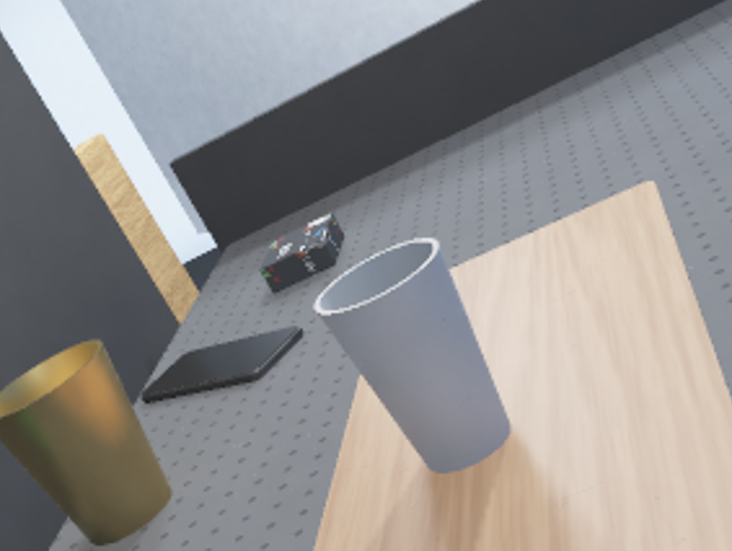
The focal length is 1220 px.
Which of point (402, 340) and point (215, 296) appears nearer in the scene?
point (402, 340)

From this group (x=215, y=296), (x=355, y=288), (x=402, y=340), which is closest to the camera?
(x=402, y=340)

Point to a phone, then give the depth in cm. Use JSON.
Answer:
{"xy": [223, 366], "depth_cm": 97.7}

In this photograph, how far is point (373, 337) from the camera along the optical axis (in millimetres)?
606

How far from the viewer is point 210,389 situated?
0.962 meters

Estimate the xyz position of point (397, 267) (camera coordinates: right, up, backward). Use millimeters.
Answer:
(17, 4, -661)

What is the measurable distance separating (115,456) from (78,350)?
88 mm

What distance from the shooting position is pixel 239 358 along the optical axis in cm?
97.5

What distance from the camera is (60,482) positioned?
2.495ft

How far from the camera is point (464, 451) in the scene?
2.073ft

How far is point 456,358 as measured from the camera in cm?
61.8

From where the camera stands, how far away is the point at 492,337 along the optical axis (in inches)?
30.60

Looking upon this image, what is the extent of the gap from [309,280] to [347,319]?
0.508 metres

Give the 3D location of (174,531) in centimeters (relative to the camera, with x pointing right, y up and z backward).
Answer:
(-11.9, -16.0, -74.8)

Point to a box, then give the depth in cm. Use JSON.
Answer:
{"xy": [303, 254], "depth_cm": 111.2}

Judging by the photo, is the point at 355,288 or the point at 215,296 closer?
the point at 355,288

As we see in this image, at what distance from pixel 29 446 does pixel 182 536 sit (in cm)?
11.2

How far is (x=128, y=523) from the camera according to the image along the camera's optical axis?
0.776 meters

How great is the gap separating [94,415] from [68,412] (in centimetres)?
1.7

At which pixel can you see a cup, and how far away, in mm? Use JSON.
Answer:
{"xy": [81, 443], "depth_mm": 751}
